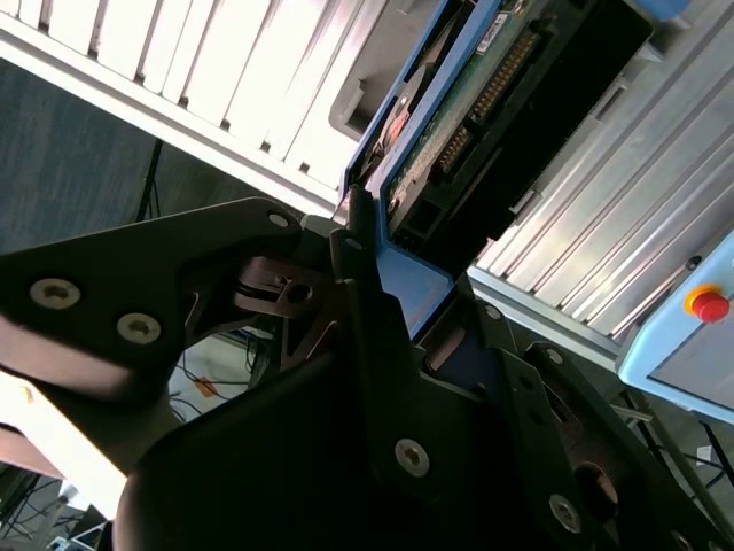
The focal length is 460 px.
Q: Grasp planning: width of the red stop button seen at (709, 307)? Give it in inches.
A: To grasp the red stop button seen at (709, 307), the gripper must open about 1.2 in.
